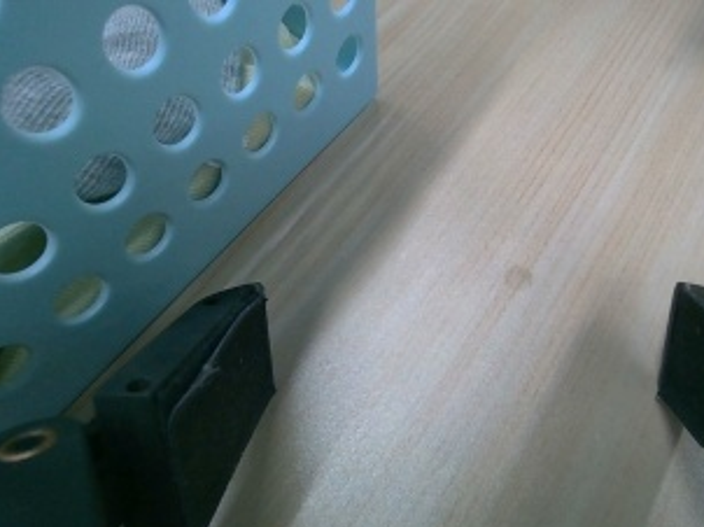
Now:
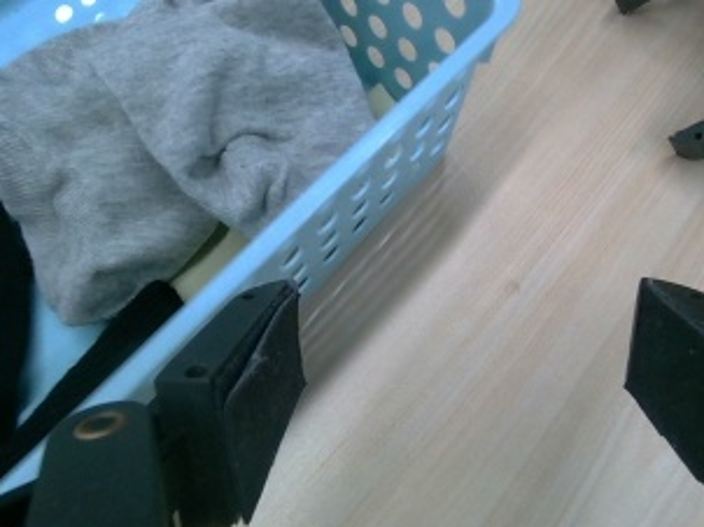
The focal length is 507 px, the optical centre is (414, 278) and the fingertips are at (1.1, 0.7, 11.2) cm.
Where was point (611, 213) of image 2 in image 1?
[661, 145]
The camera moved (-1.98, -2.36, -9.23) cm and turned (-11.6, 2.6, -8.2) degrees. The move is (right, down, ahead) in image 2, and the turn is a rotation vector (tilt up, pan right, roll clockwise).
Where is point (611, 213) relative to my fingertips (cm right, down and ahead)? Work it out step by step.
Same point in image 1: (661, 145)
Lens distortion: small
Without the rotation = (661, 145) rotated by (11.6, -2.6, 8.2) degrees = (674, 71)
Disparity in y = 71 − 213 = -142 px
Pixels from centre = 71 − 278 = -207 px
Depth = (focal length × move down − pixels from centre × move ahead) ÷ disparity = (507 × (-2.36) − (-207) × (-9.23)) ÷ (-142) = (-1196.52 − 1910.61) ÷ (-142) = -3107.13 ÷ (-142) = 21.9 cm
Right of the camera = (x − centre x) × depth ÷ focal length = (611 − 414) × 21.9 ÷ 507 = 8.5 cm
Down from the camera = (y − centre y) × depth ÷ focal length = (213 − 278) × 21.9 ÷ 507 = -2.8 cm
From the fingertips = (right, down, depth) − fingertips = (8.5, -2.8, 21.9) − (1.1, 0.7, 11.2) = (7.4, -3.5, 10.7) cm
If I closed now, would that point be between the fingertips? no
